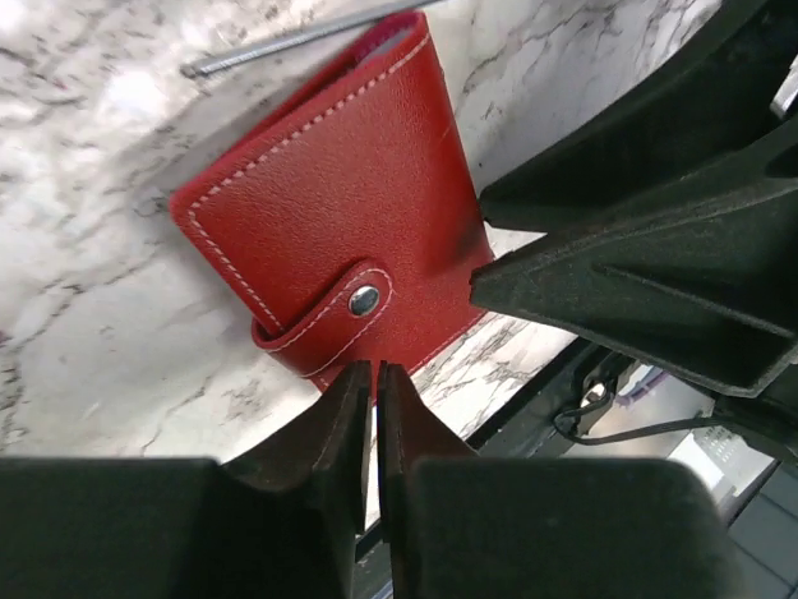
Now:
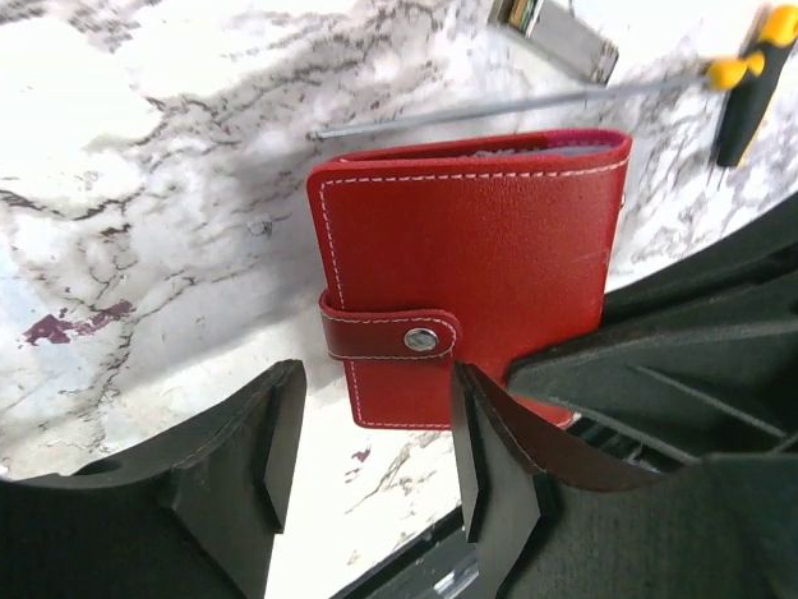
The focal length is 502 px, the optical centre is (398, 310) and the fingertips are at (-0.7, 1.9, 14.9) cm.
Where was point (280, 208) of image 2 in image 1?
[172, 177]
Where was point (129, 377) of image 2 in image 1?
[33, 411]
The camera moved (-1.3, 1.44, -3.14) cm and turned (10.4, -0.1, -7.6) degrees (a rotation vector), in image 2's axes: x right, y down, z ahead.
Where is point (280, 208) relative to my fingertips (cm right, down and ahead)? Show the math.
In image 1: (172, 177)
Lens distortion: small
Without the rotation = (172, 177) rotated by (-10.4, 0.1, 7.6) degrees = (194, 244)
Disparity in x = 194 - 280 = -86 px
Pixels from centre = 194 - 398 = -204 px
Depth = (focal length × move right - pixels from centre × move ahead) / disparity = (502 × (-1.3) - (-204) × (-3.14)) / (-86) = (-652.6 - 640.56) / (-86) = -1293.16 / (-86) = 15.0 cm
Right of the camera = (x - centre x) × depth / focal length = (280 - 398) × 15.0 / 502 = -3.5 cm
Down from the camera = (y - centre y) × depth / focal length = (208 - 310) × 15.0 / 502 = -3.0 cm
From the fingertips = (right, down, depth) - fingertips = (-3.5, -3.0, 15.0) - (-0.7, 1.9, 14.9) = (-2.8, -4.9, 0.1) cm
Between the fingers? no
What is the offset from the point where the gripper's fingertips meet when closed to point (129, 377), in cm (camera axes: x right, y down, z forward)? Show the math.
In image 1: (33, 411)
Lens distortion: small
Without the rotation = (33, 411) rotated by (-10.4, 0.1, 7.6) degrees = (1, 457)
Disparity in x = 1 - 129 = -128 px
Pixels from centre = 1 - 398 = -397 px
Depth = (focal length × move right - pixels from centre × move ahead) / disparity = (502 × (-1.3) - (-397) × (-3.14)) / (-128) = (-652.6 - 1246.58) / (-128) = -1899.18 / (-128) = 14.8 cm
Right of the camera = (x - centre x) × depth / focal length = (129 - 398) × 14.8 / 502 = -7.9 cm
Down from the camera = (y - centre y) × depth / focal length = (377 - 310) × 14.8 / 502 = 2.0 cm
From the fingertips = (right, down, depth) - fingertips = (-7.9, 2.0, 14.8) - (-0.7, 1.9, 14.9) = (-7.2, 0.1, -0.1) cm
Between the fingers? no
